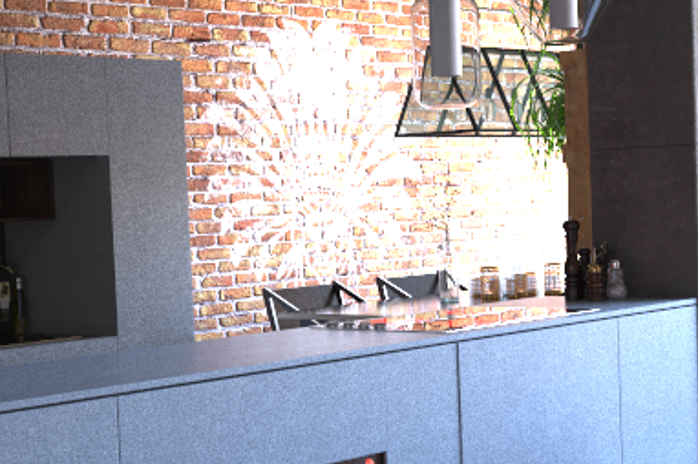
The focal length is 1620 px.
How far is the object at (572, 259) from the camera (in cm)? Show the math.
Edges: (572, 219), (575, 300)
Real span ≈ 27.2 cm
Span in pixels = √((575 − 572)² + (300 − 219)²) = 81 px
Distance = focal length × real span / span in pixels = 1620 × 27.2 / 81 = 544.0 cm
